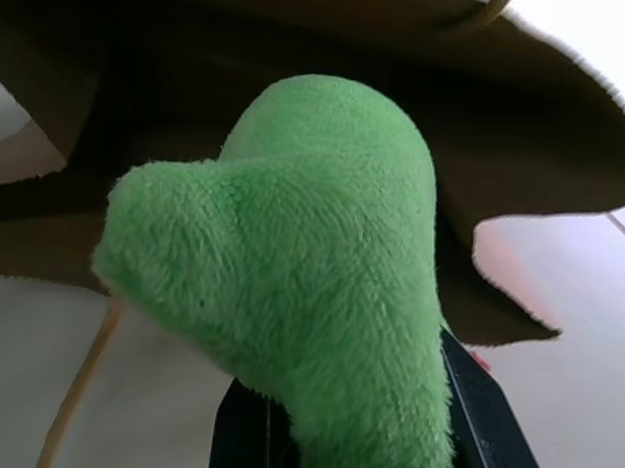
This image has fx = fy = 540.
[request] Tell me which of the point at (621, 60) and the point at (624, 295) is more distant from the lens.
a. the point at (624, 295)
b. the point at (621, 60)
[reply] b
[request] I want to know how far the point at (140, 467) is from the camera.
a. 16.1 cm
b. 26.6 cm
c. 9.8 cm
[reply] a
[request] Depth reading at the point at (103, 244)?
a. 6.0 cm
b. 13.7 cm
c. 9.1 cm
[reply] a
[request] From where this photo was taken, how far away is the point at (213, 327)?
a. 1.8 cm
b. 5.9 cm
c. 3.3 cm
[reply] b
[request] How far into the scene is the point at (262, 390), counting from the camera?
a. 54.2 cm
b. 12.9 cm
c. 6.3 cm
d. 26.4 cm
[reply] c
